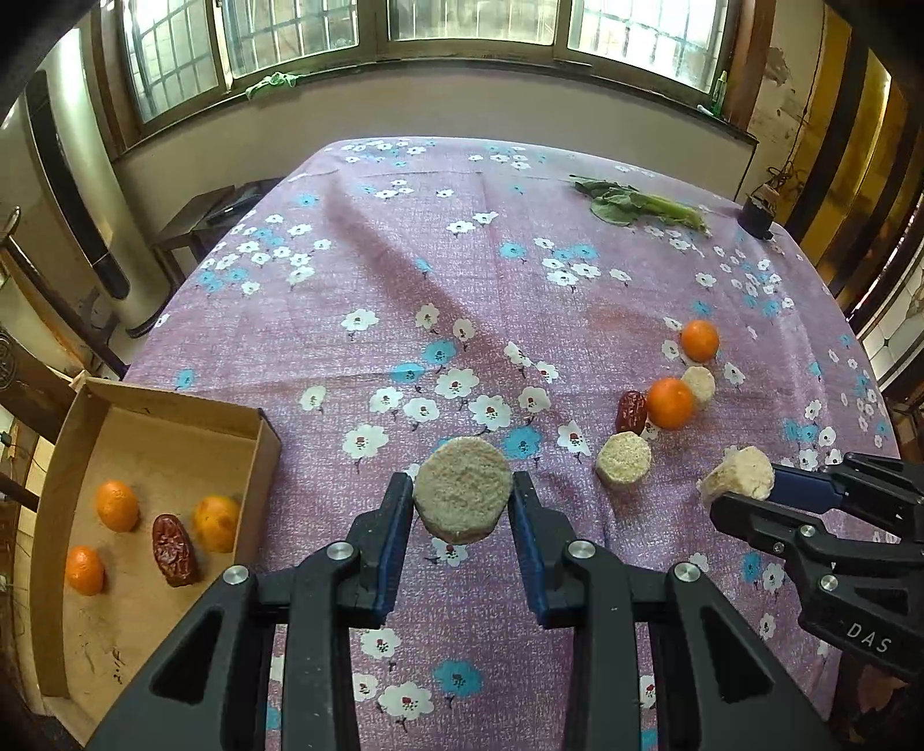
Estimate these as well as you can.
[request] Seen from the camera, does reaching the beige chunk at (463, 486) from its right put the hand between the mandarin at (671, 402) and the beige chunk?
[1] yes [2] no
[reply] 1
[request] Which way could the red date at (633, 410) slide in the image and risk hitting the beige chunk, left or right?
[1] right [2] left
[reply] 2
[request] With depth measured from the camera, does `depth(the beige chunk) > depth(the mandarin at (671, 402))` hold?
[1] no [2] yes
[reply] 1
